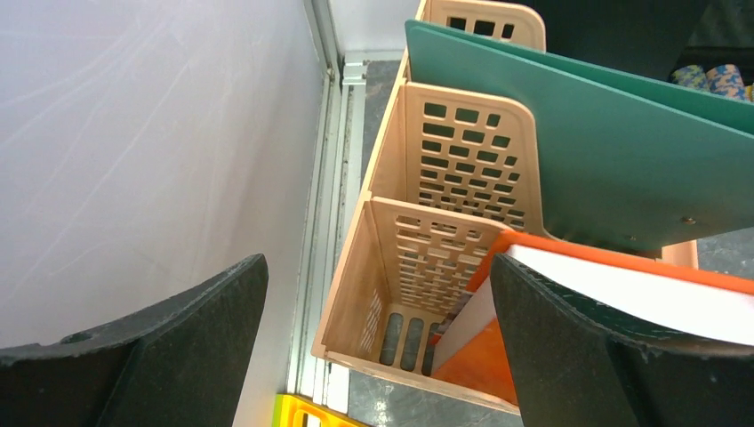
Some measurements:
> Please say distance from gripper finger tip until the orange Good Morning book at <655, 277>. No need to be exact.
about 13 centimetres
> If the end effector travels 3.4 centimetres straight along where it's pointed, does it stop short of the teal folder at <645, 141>?
yes
> For alignment with the teal folder at <645, 141>, would you move the gripper left or right?
right
